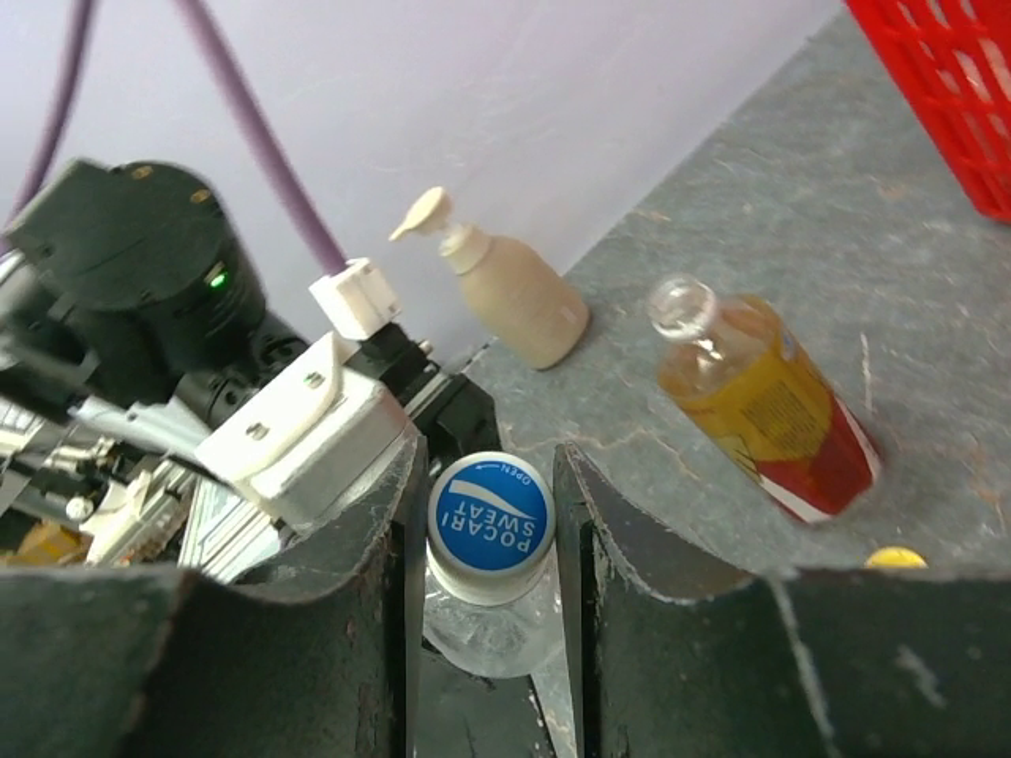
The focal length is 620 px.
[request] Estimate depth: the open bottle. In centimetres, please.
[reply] about 30.1 cm
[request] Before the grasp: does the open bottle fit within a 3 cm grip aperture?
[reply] no
